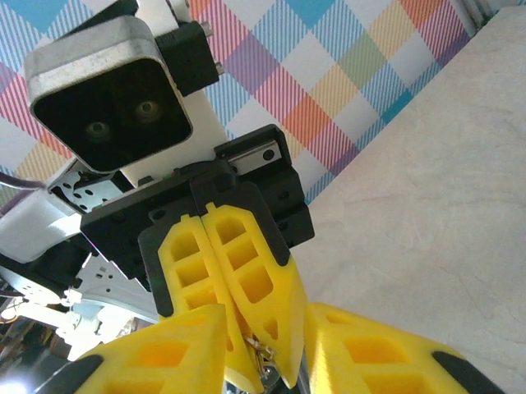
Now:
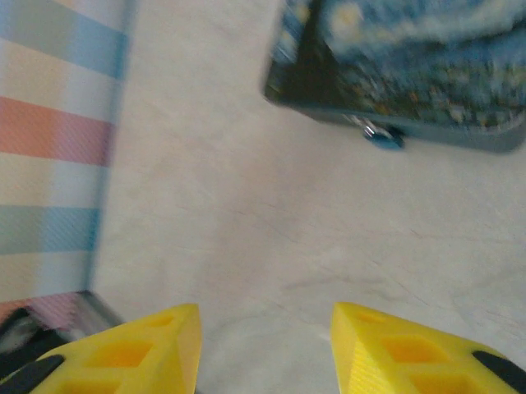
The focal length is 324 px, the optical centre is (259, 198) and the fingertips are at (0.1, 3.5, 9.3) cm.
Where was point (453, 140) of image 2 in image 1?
out of view
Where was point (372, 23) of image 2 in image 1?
out of view
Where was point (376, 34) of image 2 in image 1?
out of view
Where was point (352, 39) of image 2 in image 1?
out of view
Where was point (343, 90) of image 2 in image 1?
out of view
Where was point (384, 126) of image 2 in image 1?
out of view
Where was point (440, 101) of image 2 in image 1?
out of view
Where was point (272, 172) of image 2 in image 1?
[495, 257]
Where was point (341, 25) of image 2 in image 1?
out of view
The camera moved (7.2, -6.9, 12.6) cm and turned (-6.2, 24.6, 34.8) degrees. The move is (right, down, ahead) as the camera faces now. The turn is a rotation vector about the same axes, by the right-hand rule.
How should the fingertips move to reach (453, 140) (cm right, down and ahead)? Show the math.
Match in image 1: out of view, so can't triangulate
Estimated depth ≈ 21.0 cm
Right of the camera = (x − centre x) × depth / focal length = (453 − 259) × 21.0 / 324 = 12.6 cm
Down from the camera = (y − centre y) × depth / focal length = (140 − 198) × 21.0 / 324 = -3.8 cm
From the fingertips = (right, down, depth) − fingertips = (12.6, -3.8, 21.0) − (0.1, 3.5, 9.3) = (12.5, -7.3, 11.7) cm
If I closed now, would that point be between the fingertips? no
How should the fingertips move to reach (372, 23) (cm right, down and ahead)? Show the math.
Match in image 1: out of view, so can't triangulate
Estimated depth ≈ 20.1 cm
Right of the camera ≈ 7.1 cm
Down from the camera ≈ -11.0 cm
From the fingertips = (right, down, depth) − fingertips = (7.1, -11.0, 20.1) − (0.1, 3.5, 9.3) = (7.0, -14.5, 10.8) cm
If I closed now, would that point be between the fingertips? no
